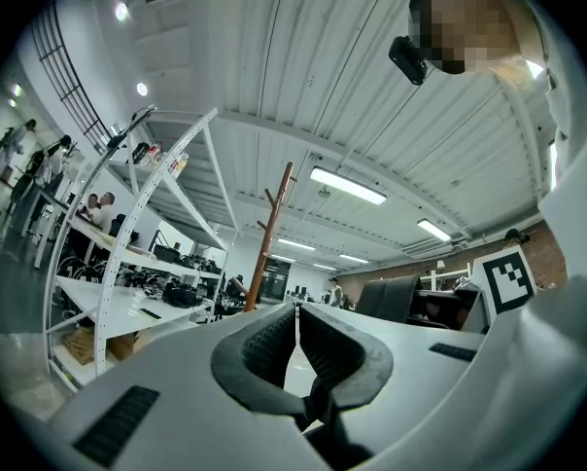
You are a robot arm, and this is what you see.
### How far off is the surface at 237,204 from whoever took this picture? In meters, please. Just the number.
3.673

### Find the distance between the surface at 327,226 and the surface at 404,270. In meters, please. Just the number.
3.047

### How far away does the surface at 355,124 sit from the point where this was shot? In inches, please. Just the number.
54.3

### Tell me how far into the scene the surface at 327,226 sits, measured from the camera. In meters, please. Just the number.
3.548

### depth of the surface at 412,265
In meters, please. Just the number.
3.821

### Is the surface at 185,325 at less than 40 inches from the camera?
no

